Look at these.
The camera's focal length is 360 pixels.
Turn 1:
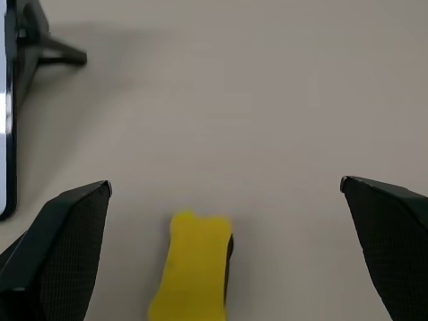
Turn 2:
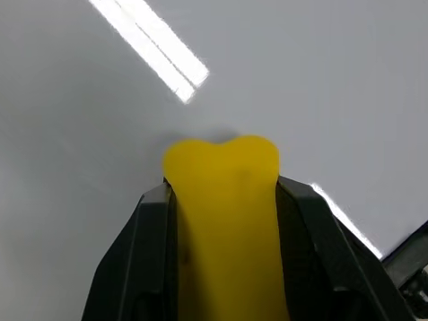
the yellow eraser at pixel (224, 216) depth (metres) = 0.091
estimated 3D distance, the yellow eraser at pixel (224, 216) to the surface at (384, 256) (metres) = 0.055
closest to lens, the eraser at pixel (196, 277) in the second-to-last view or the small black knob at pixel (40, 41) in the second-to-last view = eraser
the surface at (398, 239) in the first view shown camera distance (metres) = 0.080
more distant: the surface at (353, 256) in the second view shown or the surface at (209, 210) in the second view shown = surface at (209, 210) in the second view shown
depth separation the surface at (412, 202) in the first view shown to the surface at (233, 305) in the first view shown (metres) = 0.113
